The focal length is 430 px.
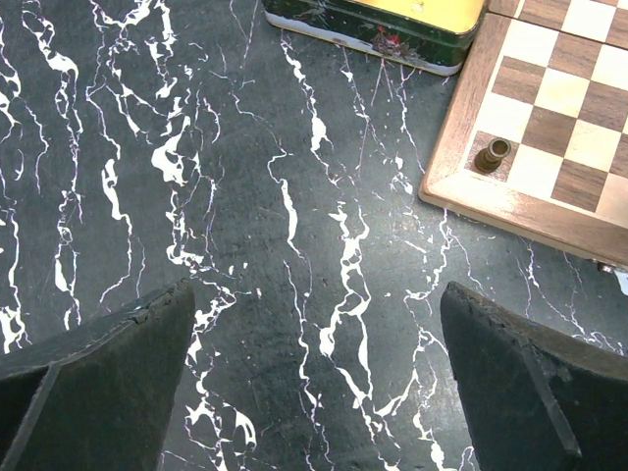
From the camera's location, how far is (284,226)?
1.090 feet

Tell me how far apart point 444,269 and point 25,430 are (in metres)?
0.28

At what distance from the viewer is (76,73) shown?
37.4 centimetres

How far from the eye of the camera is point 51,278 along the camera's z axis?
0.35 meters

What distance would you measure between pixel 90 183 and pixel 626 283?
0.42m

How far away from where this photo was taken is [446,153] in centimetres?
29.8

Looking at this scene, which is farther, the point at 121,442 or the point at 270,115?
the point at 270,115

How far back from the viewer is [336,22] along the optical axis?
1.047 ft

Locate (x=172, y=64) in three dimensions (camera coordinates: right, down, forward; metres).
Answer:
(-0.120, -0.146, 0.363)

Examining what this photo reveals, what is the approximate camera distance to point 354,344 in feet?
1.03

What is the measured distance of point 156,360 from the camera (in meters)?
0.12

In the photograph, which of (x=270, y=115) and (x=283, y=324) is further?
(x=270, y=115)

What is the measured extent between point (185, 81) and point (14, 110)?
15.9cm

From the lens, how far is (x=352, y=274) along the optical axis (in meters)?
0.32

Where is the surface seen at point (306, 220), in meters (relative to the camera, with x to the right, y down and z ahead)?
(-0.005, -0.012, 0.330)

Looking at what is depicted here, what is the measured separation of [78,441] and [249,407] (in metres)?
0.25

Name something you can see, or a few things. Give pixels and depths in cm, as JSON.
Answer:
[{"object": "marble table", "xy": [111, 147], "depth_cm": 36.0}]

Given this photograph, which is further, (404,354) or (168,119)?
(168,119)
